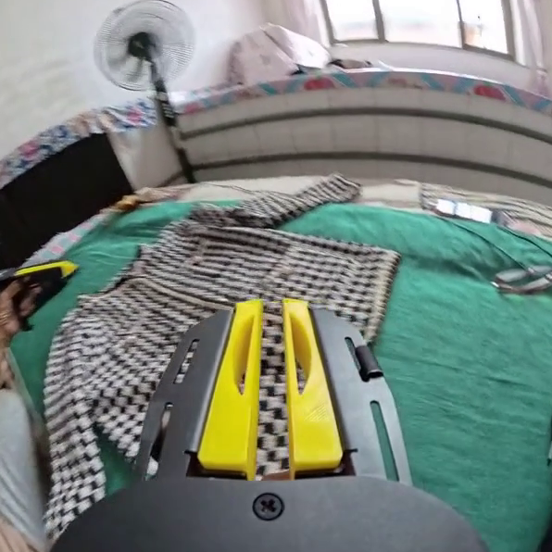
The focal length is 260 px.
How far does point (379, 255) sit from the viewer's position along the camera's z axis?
448 millimetres

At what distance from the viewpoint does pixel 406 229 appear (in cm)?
51.4

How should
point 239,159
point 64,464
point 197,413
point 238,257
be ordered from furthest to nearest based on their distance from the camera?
point 239,159
point 238,257
point 64,464
point 197,413

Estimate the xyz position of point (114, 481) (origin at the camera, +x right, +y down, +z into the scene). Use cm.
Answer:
(-22.7, 27.3, 24.4)

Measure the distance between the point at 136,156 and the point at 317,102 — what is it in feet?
3.583

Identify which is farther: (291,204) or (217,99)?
(217,99)

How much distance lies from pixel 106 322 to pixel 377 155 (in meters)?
1.391

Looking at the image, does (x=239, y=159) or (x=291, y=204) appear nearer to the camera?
(x=291, y=204)

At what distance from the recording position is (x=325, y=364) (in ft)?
0.269

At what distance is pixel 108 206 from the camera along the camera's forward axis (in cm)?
125.8

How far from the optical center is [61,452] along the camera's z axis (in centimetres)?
25.7

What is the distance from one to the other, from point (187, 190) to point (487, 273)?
3.529 ft

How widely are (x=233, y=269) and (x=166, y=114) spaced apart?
1242mm

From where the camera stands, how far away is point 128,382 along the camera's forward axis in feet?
1.140

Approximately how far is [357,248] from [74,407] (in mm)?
565

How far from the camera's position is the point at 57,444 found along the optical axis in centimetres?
26.4

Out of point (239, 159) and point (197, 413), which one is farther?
point (239, 159)

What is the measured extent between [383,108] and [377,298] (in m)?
1.185

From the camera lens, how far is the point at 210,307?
1.449 ft

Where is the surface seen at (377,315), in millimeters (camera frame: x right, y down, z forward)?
(141, 52, 344)

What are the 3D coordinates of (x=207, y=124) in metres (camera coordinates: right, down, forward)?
(-0.434, -0.976, 1.502)

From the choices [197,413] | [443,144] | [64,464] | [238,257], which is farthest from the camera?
[443,144]

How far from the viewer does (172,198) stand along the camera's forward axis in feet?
3.306
